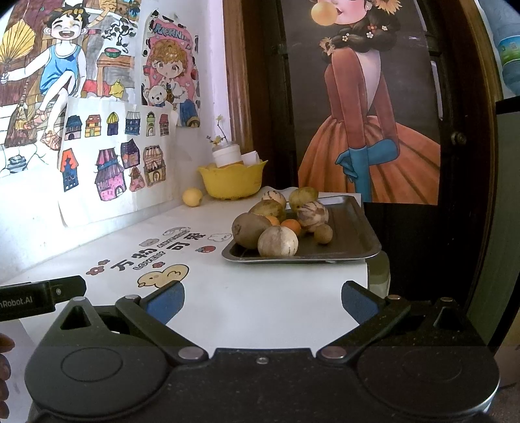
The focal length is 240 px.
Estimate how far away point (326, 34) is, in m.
0.744
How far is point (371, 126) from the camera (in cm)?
81.6
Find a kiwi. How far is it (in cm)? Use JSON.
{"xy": [248, 228], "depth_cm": 32.7}
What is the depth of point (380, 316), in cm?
7.1
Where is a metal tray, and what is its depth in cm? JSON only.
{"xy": [354, 241], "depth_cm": 33.1}
